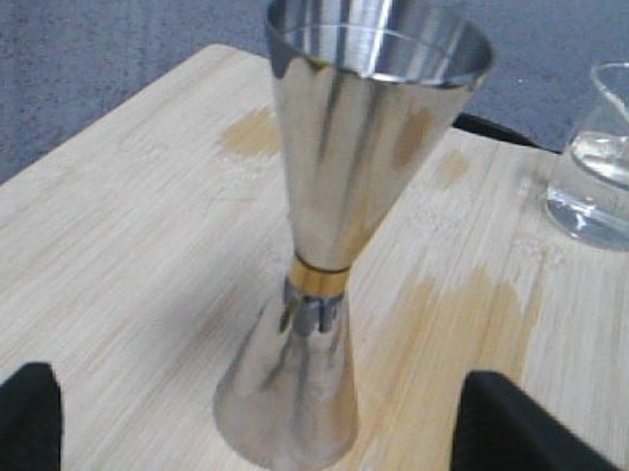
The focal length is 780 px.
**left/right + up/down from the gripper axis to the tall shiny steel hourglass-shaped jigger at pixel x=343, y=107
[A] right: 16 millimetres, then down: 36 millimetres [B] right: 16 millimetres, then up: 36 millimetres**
B

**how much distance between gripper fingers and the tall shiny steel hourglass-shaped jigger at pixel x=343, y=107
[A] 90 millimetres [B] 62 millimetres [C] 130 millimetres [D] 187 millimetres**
B

